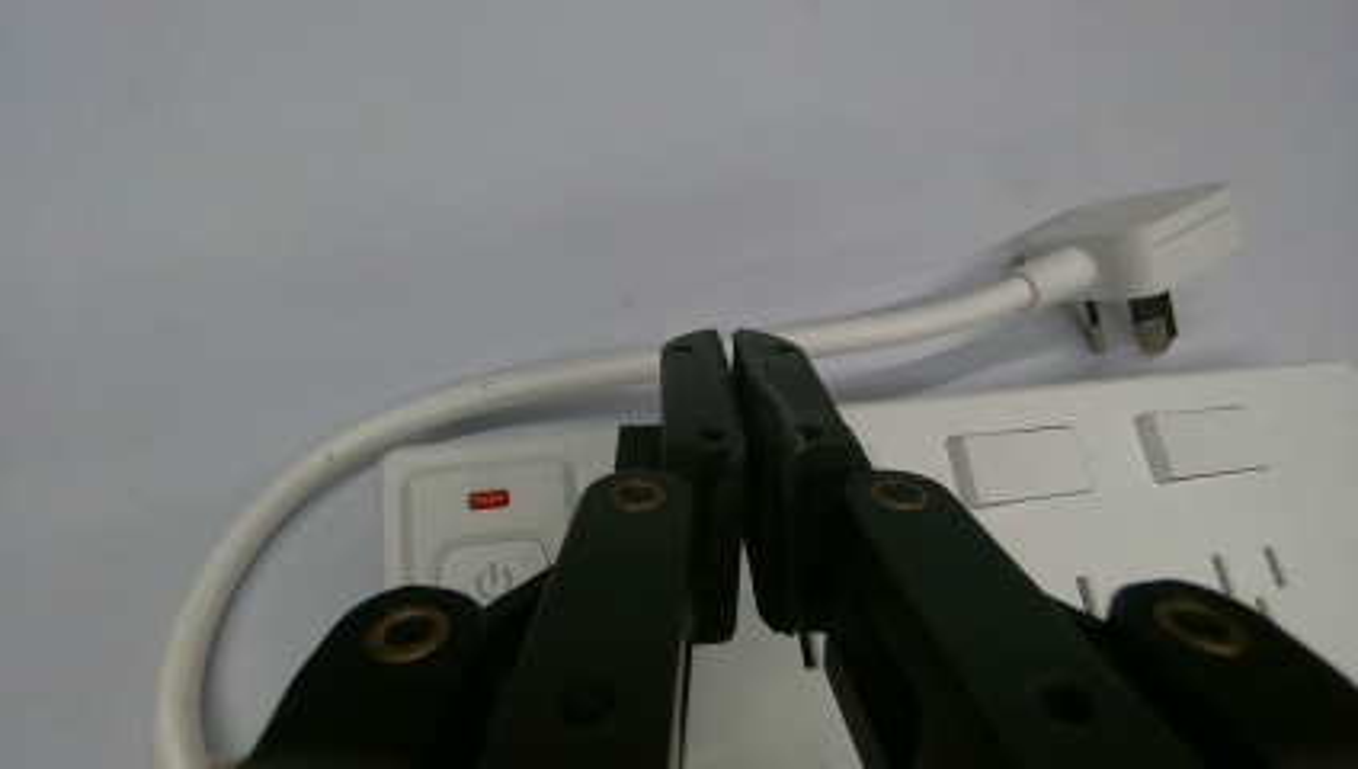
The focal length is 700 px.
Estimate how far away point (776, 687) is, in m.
0.117
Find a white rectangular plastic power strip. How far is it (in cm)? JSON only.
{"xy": [1177, 475], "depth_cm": 13.9}
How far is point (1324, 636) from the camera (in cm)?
13.5
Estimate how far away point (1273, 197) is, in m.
0.203
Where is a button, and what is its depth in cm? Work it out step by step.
Position in the image: (1020, 466)
Edge pixels: (1015, 429), (1023, 496)
Size in pixels = √((1023 − 1015)² + (496 − 429)²) = 67 px
Actual size ≈ 1.3 cm
Depth = focal length × actual size / size in pixels = 700 × 1.3 / 67 = 13.6 cm
